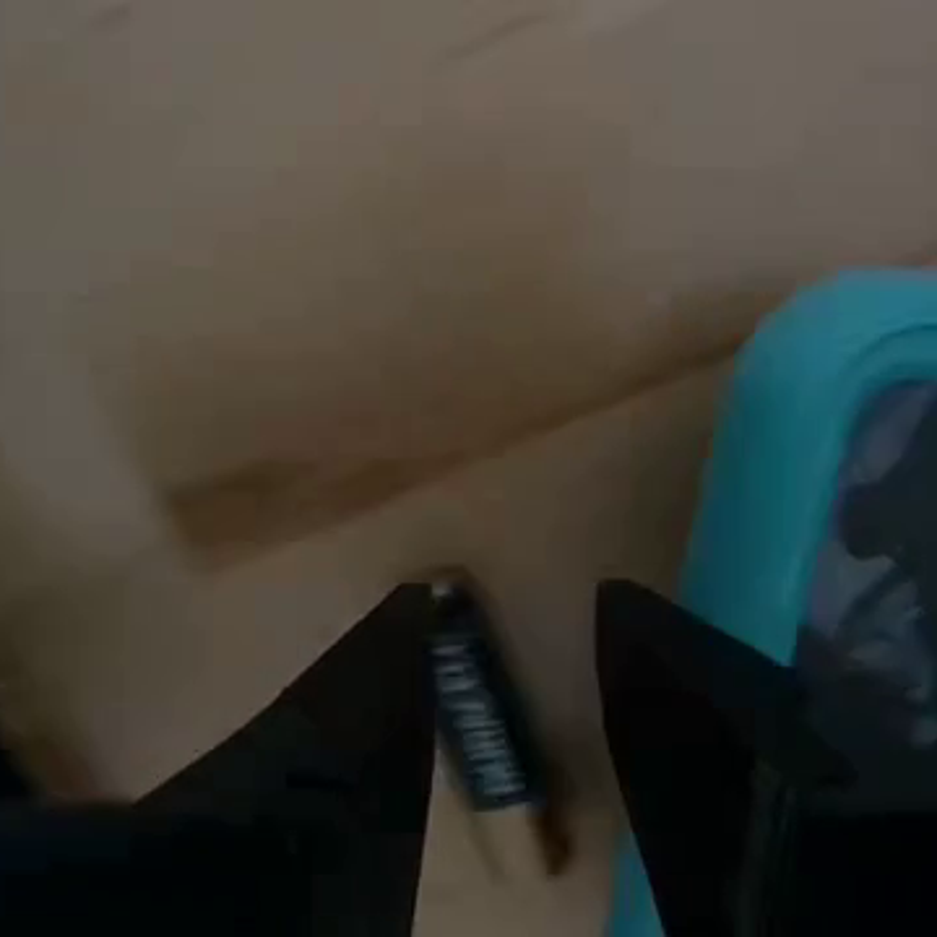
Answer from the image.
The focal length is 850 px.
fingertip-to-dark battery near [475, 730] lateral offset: 0.3 centimeters to the left.
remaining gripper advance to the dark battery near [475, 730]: 1.3 centimeters.
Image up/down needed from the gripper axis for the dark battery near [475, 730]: Down.
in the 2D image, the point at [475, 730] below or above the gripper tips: Below.
